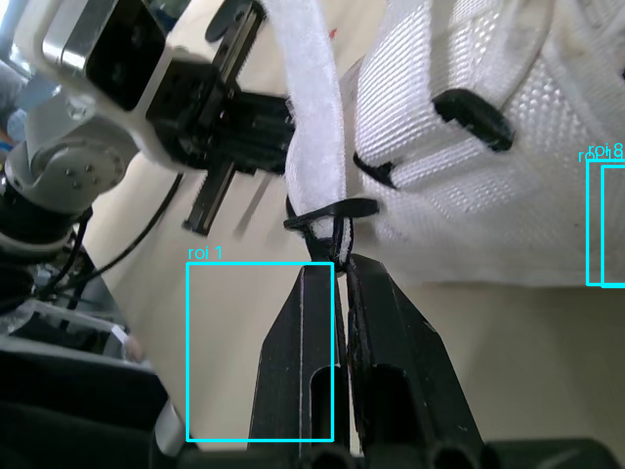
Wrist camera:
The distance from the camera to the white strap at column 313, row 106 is 9.6 cm.
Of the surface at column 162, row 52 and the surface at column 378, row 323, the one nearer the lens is the surface at column 378, row 323.
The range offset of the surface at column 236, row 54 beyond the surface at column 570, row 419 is 9.9 cm.
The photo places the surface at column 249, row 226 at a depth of 22.6 cm.
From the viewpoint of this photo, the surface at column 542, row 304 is 10.6 cm away.
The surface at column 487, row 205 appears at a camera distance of 7.9 cm.
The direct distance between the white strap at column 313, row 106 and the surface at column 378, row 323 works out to 5.6 cm.
